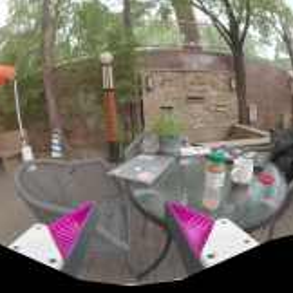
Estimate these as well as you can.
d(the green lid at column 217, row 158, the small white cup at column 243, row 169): 0.21m
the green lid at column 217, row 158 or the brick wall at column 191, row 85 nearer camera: The green lid
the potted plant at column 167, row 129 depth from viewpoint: 0.89m
